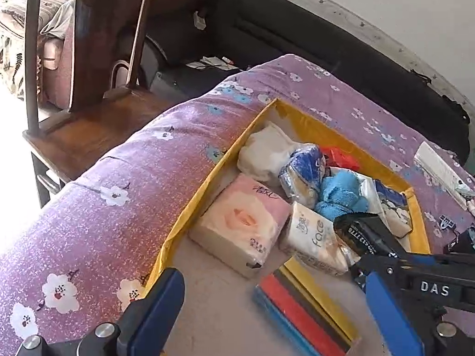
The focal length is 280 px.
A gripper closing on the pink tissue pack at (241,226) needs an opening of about 2 inches.
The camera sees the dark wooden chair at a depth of 19 inches.
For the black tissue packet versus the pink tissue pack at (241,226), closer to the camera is the pink tissue pack.
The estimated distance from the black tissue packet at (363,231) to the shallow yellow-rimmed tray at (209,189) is 5 inches.
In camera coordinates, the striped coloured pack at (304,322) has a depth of 7 inches.
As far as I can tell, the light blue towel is 11 inches from the camera.
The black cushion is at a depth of 56 inches.
